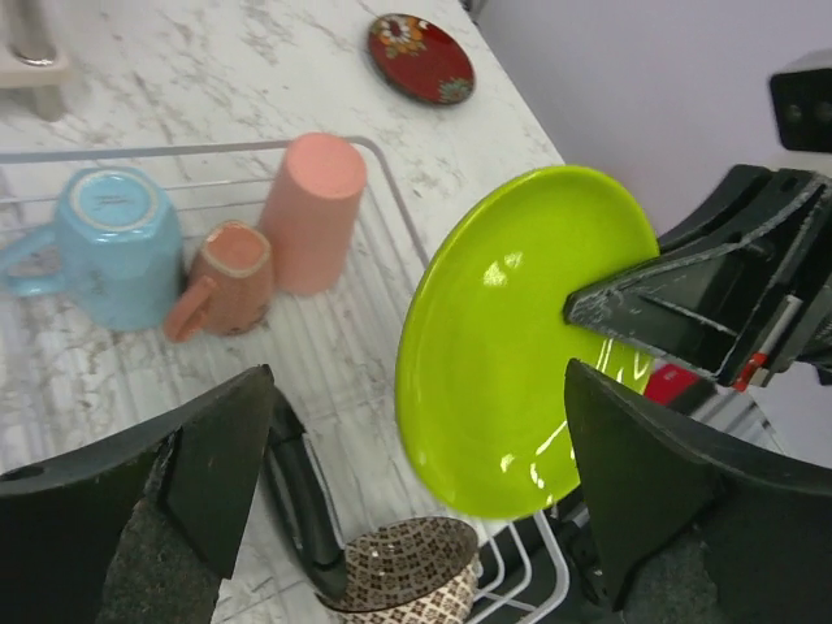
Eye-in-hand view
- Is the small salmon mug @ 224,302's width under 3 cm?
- no
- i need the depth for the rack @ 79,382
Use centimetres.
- 38.1 cm
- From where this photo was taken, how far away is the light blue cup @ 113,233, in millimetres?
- 306 mm
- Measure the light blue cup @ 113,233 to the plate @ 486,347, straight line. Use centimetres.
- 24.0 cm
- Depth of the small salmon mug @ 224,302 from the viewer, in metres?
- 0.376 m
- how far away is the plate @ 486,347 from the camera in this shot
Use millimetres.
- 221 mm
